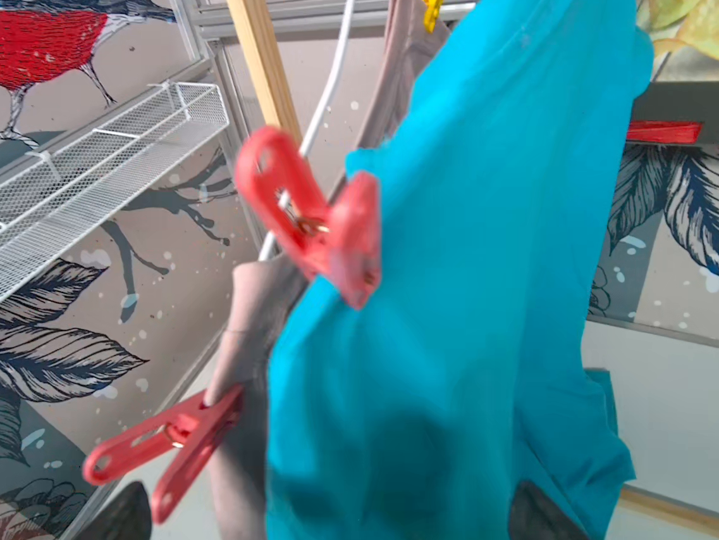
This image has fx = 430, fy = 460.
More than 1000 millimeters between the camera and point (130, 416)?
No.
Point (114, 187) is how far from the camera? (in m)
0.458
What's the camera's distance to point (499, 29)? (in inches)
5.3
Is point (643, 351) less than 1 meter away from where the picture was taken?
Yes.
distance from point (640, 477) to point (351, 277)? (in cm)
54.3
